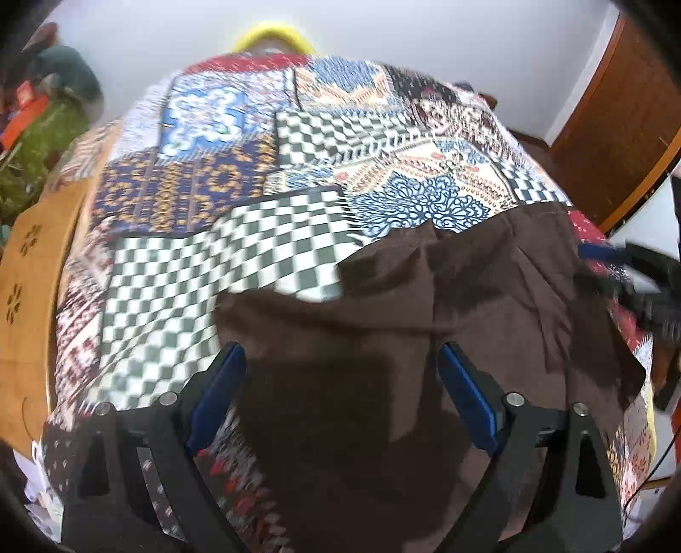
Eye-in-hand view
1. From the camera's viewpoint, is pixel (197,236) closer in than pixel (333,259)? Write 1 for yes and 0 for no.
0
2. the depth at pixel (476,326)?
13.9 cm
3. how far away is pixel (382,311) from the camera in this shot
13.9 cm
4. What depth would a depth sensor at the camera report for pixel (376,340)?
13.4 cm
5. Work out how far pixel (390,187) is from the camera's viewpoint.
24.3 cm
6. How far apart are pixel (376,340) and pixel (212,468) in real space, point to point?
13.0 cm
